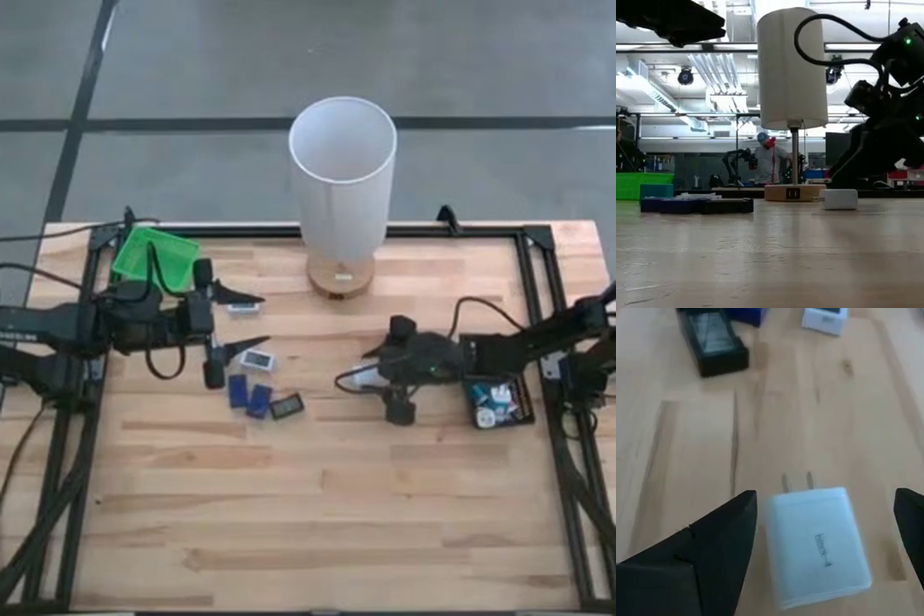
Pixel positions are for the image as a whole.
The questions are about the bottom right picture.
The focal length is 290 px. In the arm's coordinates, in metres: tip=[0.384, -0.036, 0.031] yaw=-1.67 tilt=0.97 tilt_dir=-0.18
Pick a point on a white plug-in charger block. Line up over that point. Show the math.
White plug-in charger block: pixel (818, 546)
Spot straight below the gripper: (824, 522)
Gap right in the picture ≈ -0.003 m
Gap up in the picture ≈ -0.010 m
Picture right, in the arm's axes = (cos(yaw), sin(yaw)) = (cos(-1.67), sin(-1.67)) = (-0.099, -0.995)
Picture up, in the arm's axes = (-sin(yaw), cos(yaw)) = (0.995, -0.099)
Move = gap right × picture right + gap up × picture up = -0.003 × (-0.099, -0.995) + (-0.010) × (0.995, -0.099) = (-0.010, 0.004) m
Target = tip + move = (0.384, -0.036) + (-0.010, 0.004) = (0.374, -0.032) m
Distance to move = √((-0.010)² + 0.004²) = 0.011 m
Lined up already (within 0.02 m)? 0.011 < 0.02, so yes
